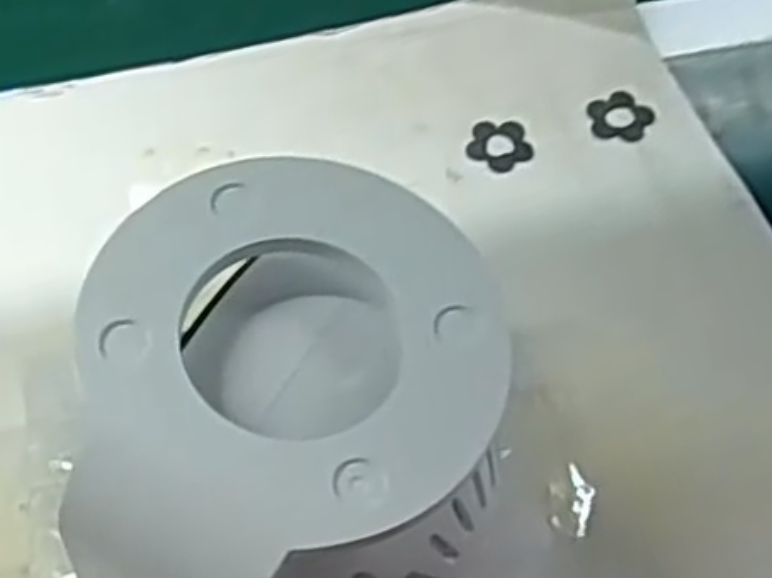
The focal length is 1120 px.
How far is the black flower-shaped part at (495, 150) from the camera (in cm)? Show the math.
Edges: (464, 151), (534, 150)
Physical span ≈ 2.9 cm
Apparent span = √((534 − 464)² + (151 − 150)²) = 70 px
Distance from the camera = focal length × physical span / apparent span = 1120 × 2.9 / 70 = 46.4 cm
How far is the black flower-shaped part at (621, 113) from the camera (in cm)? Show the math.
Edges: (586, 115), (656, 116)
Physical span ≈ 2.9 cm
Apparent span = √((656 − 586)² + (116 − 115)²) = 70 px
Distance from the camera = focal length × physical span / apparent span = 1120 × 2.9 / 70 = 46.4 cm
